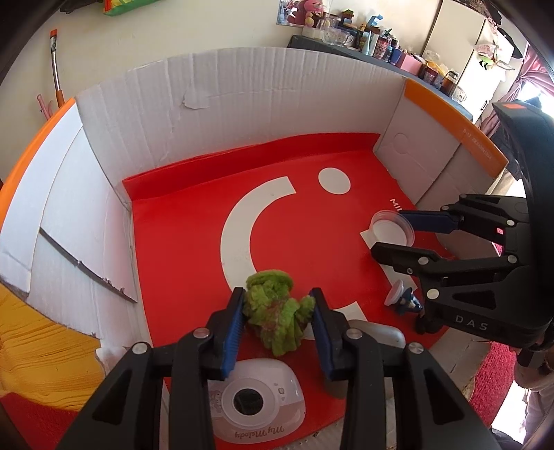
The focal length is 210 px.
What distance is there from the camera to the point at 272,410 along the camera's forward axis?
0.07 m

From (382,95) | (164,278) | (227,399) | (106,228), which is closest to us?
(227,399)

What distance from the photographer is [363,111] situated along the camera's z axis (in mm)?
167

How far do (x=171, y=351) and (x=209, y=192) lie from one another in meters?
0.13

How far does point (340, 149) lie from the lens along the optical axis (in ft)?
0.66

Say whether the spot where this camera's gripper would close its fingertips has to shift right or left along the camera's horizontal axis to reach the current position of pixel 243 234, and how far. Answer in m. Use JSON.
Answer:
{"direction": "left", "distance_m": 0.024}

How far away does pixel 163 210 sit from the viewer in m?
0.15

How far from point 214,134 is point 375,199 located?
0.15m

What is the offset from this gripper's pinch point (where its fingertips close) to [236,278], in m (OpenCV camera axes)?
(-0.026, -0.010, 0.003)

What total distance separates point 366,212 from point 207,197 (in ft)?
0.44

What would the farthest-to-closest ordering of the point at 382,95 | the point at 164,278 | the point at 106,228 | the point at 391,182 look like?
the point at 391,182
the point at 382,95
the point at 164,278
the point at 106,228

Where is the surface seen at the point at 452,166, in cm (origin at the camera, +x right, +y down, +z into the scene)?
(16.1, -6.8, 13.7)

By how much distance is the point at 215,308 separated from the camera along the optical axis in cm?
12.2

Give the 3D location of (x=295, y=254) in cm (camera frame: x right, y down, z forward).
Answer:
(1.3, 1.0, 14.8)

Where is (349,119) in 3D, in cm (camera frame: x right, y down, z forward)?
(6.9, -11.6, 17.2)

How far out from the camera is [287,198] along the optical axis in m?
0.17

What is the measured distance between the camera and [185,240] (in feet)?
0.46

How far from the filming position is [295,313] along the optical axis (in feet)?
0.34

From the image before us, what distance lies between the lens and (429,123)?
0.14m

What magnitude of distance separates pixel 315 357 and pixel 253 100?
177 millimetres

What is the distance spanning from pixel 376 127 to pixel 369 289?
0.17 m

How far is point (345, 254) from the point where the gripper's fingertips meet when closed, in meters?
0.06

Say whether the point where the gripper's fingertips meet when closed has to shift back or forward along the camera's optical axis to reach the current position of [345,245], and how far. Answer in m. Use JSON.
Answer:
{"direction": "forward", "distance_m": 0.026}

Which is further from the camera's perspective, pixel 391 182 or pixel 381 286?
pixel 391 182

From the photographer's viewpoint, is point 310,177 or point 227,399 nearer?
point 227,399

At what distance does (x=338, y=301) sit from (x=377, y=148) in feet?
0.61

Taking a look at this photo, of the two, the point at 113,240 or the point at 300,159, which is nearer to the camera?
the point at 113,240
